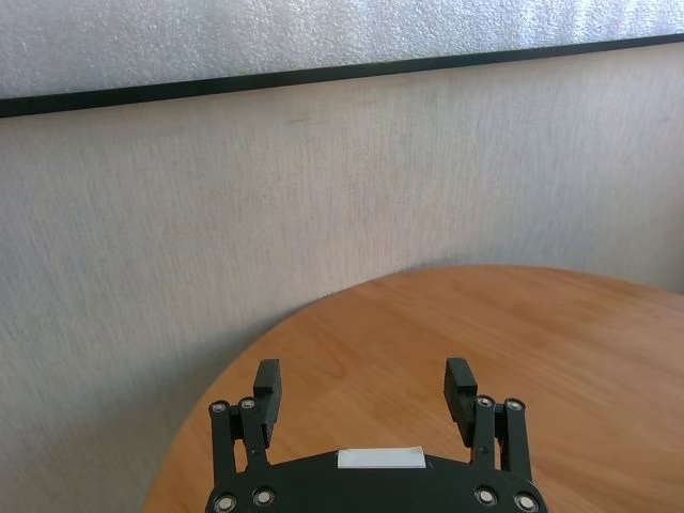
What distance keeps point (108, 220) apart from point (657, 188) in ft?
2.971

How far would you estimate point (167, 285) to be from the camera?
40.2 centimetres

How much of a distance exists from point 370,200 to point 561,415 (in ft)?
0.914

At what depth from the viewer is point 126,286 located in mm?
384

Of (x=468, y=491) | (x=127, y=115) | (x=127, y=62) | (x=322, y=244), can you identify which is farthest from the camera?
(x=322, y=244)

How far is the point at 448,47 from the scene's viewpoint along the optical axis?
426mm

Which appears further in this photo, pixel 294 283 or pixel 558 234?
pixel 558 234

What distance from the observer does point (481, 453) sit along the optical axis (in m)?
0.121

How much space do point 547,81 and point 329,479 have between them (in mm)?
580

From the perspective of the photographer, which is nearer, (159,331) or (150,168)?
(150,168)

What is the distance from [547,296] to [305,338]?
0.276 meters

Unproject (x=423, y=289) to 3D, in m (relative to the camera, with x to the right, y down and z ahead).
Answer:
(0.103, 0.034, 0.500)

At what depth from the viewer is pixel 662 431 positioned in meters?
0.311

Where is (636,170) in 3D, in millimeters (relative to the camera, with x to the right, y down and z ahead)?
(516, -156, 716)

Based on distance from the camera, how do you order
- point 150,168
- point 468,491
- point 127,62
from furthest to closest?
1. point 150,168
2. point 127,62
3. point 468,491

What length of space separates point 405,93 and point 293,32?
14.4 centimetres

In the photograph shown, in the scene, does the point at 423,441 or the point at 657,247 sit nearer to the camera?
the point at 423,441

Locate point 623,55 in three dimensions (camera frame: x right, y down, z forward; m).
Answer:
(0.399, -0.287, 0.579)

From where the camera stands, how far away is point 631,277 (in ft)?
2.875

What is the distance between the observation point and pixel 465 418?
14.0cm

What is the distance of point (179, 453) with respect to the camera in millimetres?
318

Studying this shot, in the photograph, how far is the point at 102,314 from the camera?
15.09 inches

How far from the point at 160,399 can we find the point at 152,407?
0.013 m
